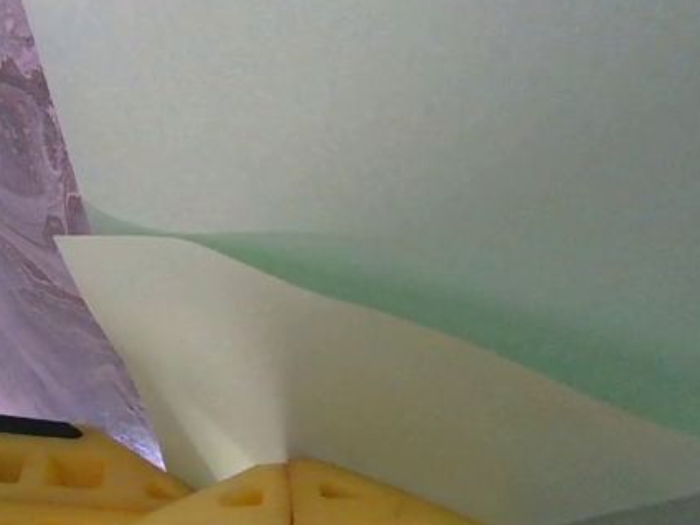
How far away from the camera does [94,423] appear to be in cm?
13.7

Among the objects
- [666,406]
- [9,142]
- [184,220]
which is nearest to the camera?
[666,406]

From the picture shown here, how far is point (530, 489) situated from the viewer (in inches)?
2.68

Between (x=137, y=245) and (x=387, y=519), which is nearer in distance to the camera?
(x=387, y=519)

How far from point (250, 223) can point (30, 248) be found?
0.067 metres

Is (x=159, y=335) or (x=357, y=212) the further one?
(x=159, y=335)

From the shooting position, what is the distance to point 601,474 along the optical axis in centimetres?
6.2

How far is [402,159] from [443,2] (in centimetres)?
1.4

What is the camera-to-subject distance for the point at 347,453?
0.085 m

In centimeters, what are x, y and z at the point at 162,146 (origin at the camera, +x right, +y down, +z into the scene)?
(-2.5, -1.5, 8.3)

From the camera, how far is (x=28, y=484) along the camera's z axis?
0.104 m

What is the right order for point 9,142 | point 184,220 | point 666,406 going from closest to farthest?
1. point 666,406
2. point 184,220
3. point 9,142

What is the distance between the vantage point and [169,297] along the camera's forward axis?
0.096 meters

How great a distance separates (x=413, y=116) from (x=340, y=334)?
2.9 cm

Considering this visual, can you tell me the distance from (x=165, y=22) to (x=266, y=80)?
0.016 metres

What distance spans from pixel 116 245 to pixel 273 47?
0.160 feet

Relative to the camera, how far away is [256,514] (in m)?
0.074

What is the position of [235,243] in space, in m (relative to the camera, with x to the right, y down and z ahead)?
(-0.015, -0.002, 0.082)

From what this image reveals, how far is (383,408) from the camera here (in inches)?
3.02

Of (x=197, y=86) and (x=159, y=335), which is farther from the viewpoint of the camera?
(x=159, y=335)

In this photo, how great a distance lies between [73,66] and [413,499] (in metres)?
0.074

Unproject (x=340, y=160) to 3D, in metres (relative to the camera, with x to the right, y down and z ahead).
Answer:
(-0.001, -0.010, 0.066)

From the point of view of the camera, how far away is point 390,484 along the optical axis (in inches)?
3.21
